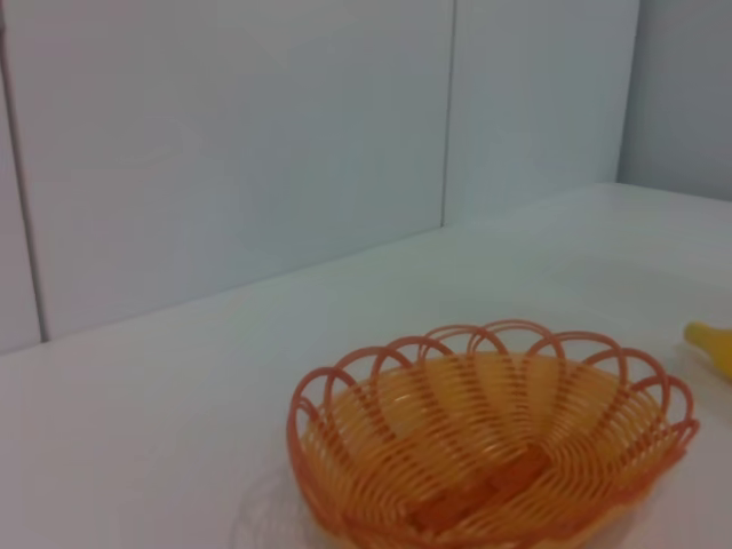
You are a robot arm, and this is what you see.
- How far away from the viewer does point (211, 246) sit?
- 495 millimetres
- Please determine how far apart point (593, 339) and point (565, 286) are.
- 98 millimetres
- Between point (493, 479) and point (445, 528), what's the distance?
- 37 millimetres
- Let me know the depth of point (149, 128).
- 434 millimetres
- Can you tell how far point (565, 286) is from the camera?
- 536 millimetres
- Let me know the depth of point (493, 479).
- 298 millimetres
- Say which is nearer to the lens: point (22, 70) or point (593, 339).
- point (22, 70)
